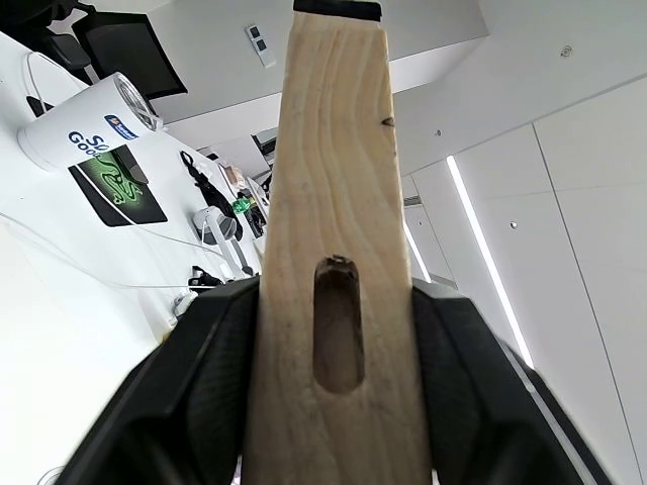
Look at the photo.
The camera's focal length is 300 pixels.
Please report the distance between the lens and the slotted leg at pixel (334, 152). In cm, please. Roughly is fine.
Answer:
10
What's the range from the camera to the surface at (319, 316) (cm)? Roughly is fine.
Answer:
8
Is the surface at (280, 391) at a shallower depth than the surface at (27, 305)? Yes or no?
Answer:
yes
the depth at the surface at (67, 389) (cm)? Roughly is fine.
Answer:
33
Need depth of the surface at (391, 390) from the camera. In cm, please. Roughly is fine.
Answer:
7
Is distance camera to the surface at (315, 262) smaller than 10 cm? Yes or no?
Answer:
yes
